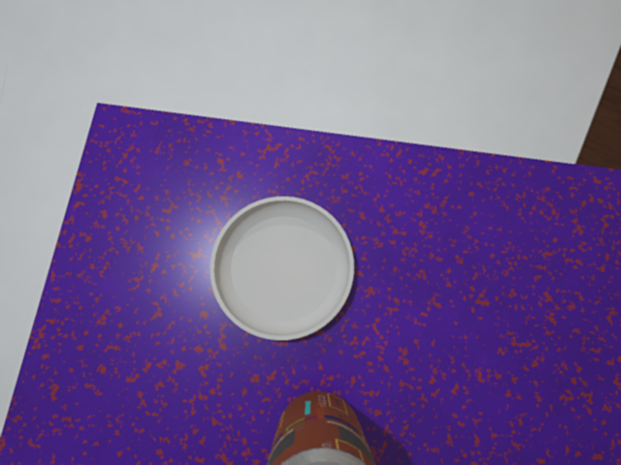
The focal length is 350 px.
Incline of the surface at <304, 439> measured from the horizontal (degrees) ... 90
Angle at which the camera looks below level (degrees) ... 79
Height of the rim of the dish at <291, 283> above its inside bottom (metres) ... 0.016
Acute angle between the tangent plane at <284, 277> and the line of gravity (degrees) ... 90
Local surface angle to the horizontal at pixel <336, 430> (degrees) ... 90
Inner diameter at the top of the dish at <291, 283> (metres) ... 0.110
